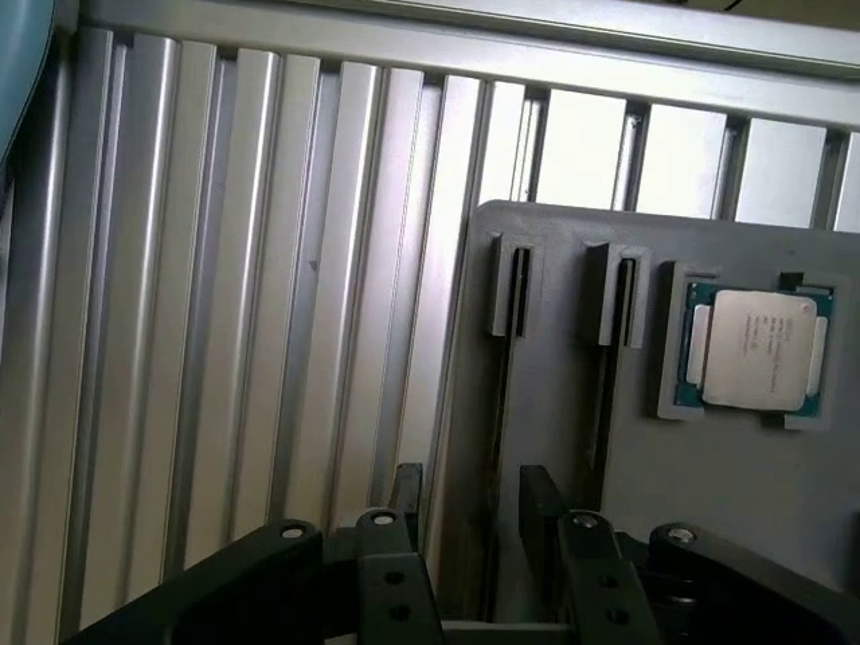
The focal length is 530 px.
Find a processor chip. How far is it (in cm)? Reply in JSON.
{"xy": [762, 329], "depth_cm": 18.7}
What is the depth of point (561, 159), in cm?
20.5
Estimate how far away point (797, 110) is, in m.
0.20
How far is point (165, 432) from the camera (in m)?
0.21
